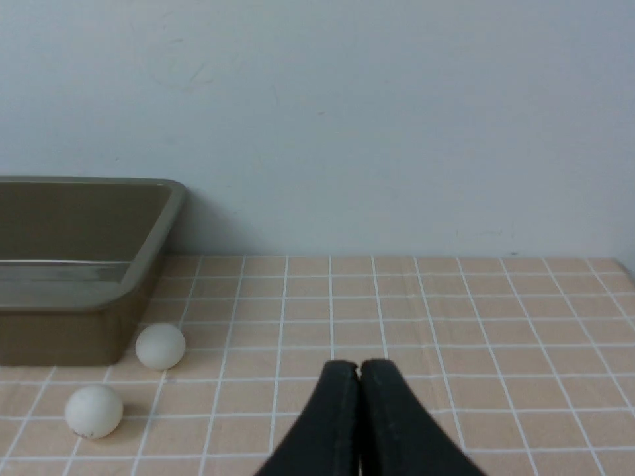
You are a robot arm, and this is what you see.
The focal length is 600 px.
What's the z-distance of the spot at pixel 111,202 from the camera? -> roughly 64.0 cm
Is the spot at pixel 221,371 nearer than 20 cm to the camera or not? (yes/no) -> no
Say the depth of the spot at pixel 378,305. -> roughly 59.3 cm
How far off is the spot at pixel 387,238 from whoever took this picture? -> roughly 67.0 cm
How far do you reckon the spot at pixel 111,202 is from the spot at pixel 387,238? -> roughly 29.8 cm
